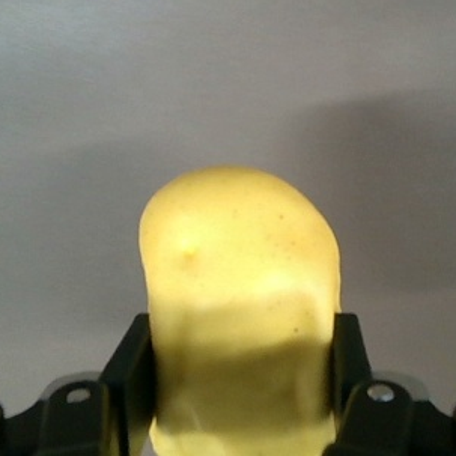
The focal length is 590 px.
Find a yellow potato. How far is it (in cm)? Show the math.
Pixel: (240, 252)
Edge pixels: (152, 335), (330, 335)
Size in pixels = 330 - 152 = 178 px
True size ~ 4.3 cm
Distance = focal length * true size / size in pixels = 590 * 4.3 / 178 = 14.3 cm
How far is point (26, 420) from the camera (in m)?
0.115
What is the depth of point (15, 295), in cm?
28.8
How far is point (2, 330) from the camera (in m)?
0.294
